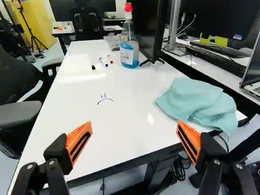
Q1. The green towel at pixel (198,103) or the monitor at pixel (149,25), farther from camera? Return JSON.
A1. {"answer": "monitor"}

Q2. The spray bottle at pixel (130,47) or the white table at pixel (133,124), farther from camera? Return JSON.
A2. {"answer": "spray bottle"}

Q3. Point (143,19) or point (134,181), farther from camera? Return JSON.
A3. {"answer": "point (134,181)"}

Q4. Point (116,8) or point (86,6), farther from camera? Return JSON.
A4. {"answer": "point (116,8)"}

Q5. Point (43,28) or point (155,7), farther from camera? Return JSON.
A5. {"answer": "point (43,28)"}

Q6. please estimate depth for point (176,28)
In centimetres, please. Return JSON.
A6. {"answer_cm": 74.1}

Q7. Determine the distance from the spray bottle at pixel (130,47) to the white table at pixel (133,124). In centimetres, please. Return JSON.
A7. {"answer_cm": 38.3}

